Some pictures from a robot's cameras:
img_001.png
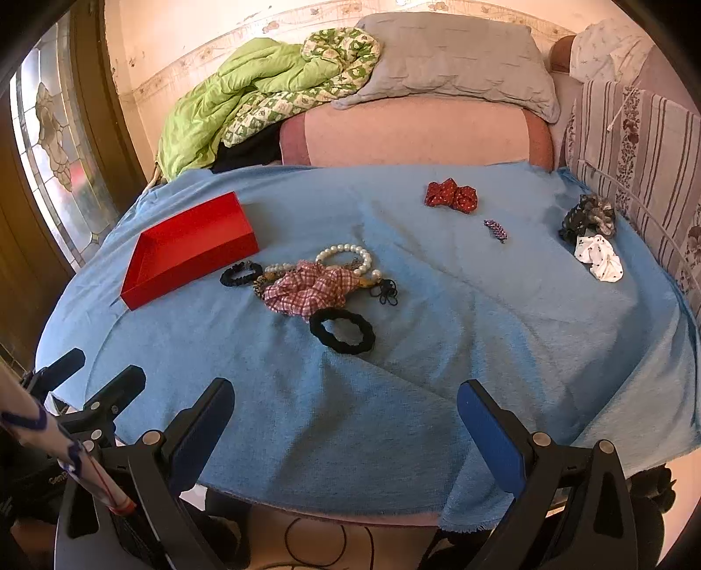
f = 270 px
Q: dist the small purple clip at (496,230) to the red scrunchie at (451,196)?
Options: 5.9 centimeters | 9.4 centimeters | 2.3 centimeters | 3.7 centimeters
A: 9.4 centimeters
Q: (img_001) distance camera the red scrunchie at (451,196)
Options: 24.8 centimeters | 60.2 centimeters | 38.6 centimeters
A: 38.6 centimeters
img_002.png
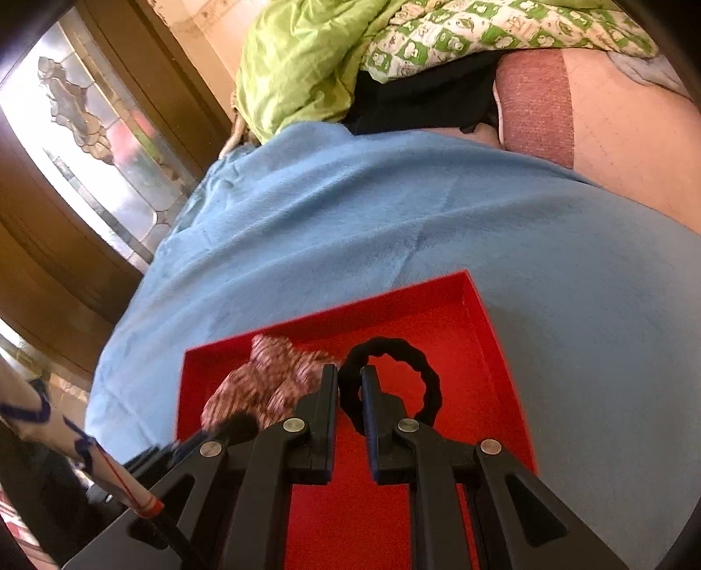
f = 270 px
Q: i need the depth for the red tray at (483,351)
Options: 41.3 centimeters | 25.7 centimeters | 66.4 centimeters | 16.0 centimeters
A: 16.0 centimeters
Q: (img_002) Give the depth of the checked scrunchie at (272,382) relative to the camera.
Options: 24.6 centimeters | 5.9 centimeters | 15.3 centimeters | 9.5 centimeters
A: 15.3 centimeters
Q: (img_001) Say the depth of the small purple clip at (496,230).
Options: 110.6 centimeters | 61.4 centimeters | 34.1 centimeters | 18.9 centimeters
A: 34.1 centimeters
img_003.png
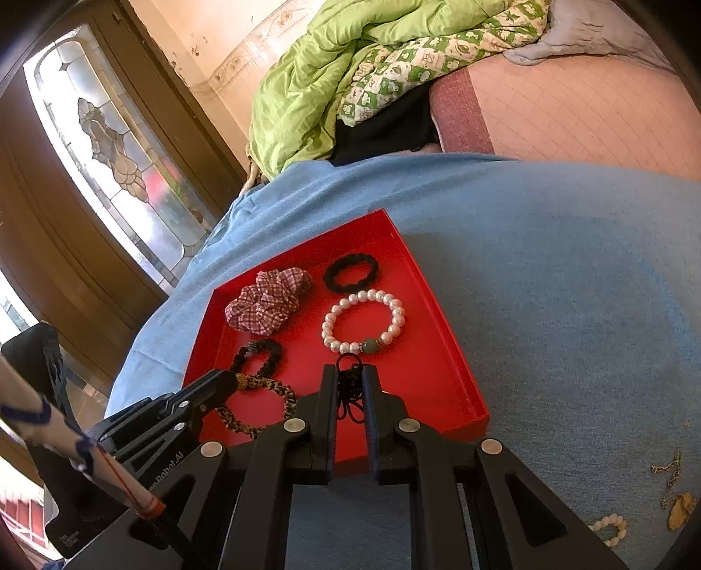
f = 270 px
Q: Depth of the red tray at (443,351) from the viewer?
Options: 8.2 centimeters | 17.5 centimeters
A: 17.5 centimeters
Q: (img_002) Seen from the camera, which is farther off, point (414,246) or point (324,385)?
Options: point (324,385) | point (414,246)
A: point (414,246)
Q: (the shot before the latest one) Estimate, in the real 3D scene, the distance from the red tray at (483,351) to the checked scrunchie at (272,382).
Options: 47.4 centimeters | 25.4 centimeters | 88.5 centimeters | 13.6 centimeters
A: 13.6 centimeters
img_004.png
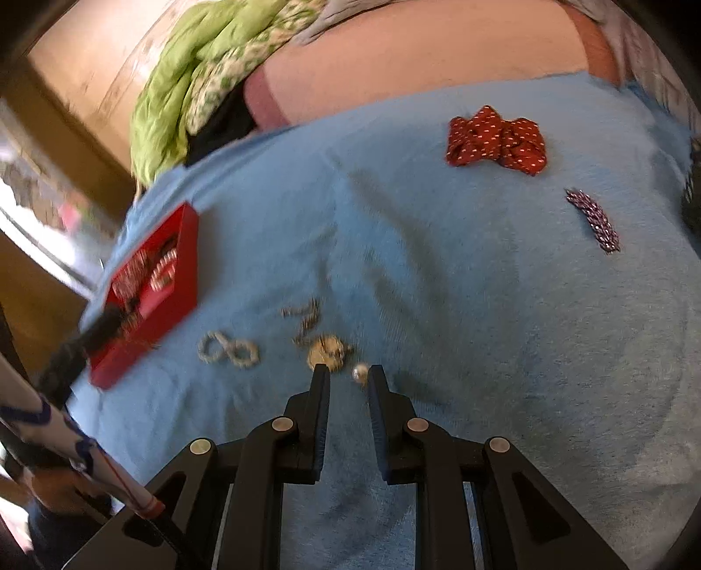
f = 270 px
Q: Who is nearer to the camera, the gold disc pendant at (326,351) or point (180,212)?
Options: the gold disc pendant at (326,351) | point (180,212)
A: the gold disc pendant at (326,351)
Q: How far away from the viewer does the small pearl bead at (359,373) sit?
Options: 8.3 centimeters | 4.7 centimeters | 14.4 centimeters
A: 14.4 centimeters
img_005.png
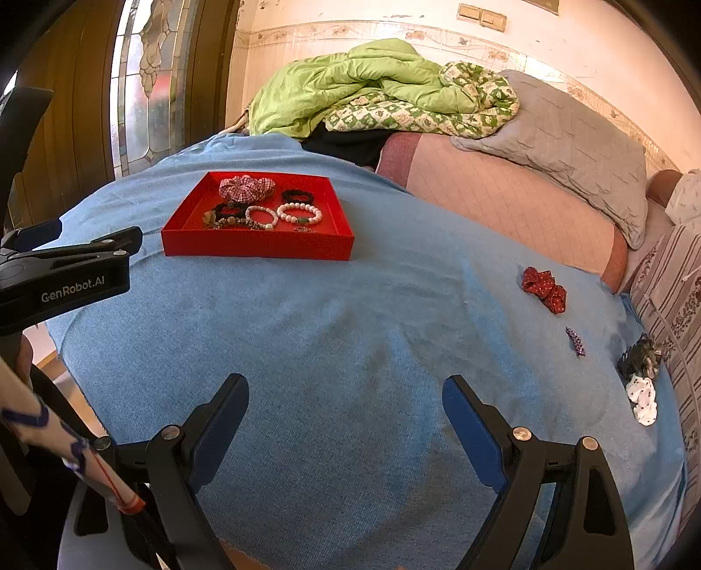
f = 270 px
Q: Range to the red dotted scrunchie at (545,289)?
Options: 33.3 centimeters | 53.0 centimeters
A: 33.3 centimeters
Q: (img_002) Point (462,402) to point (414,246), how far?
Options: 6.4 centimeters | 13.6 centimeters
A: 13.6 centimeters
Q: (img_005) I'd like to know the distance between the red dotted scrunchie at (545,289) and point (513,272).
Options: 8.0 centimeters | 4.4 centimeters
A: 8.0 centimeters
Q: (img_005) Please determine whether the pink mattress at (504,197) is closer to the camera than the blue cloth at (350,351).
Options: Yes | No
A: No
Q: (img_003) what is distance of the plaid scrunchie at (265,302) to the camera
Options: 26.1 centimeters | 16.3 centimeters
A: 26.1 centimeters
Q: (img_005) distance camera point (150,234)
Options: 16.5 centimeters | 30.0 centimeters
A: 30.0 centimeters
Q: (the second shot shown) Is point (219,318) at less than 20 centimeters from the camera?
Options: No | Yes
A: No
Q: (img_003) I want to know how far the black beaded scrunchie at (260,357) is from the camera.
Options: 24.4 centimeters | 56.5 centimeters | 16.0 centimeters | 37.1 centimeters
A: 24.4 centimeters
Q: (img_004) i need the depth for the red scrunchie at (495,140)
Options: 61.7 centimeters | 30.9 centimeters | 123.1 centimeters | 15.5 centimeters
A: 15.5 centimeters
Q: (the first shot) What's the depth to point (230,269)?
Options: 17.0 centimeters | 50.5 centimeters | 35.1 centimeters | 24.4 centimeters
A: 35.1 centimeters
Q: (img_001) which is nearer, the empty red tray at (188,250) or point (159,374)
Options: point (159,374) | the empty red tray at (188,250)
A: point (159,374)
